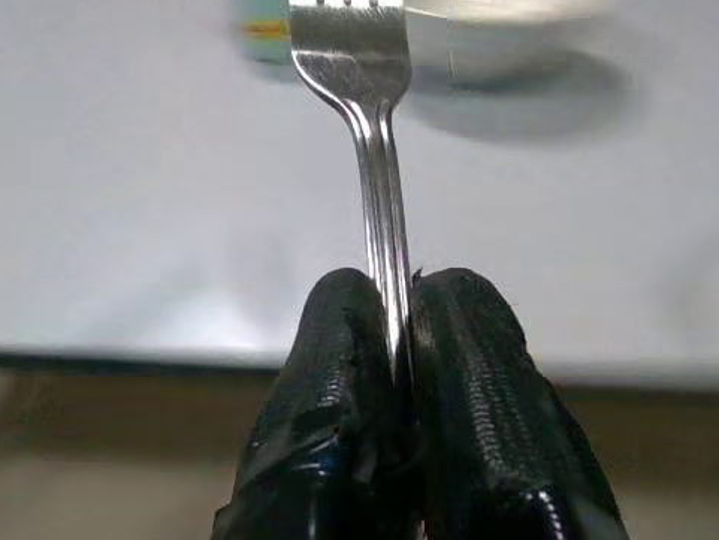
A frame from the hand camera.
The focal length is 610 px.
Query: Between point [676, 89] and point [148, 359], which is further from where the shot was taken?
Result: Point [676, 89].
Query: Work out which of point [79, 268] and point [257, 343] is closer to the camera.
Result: Point [257, 343].
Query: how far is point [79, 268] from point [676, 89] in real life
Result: 35.6 centimeters.
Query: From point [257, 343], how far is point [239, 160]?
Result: 14.1 centimeters.
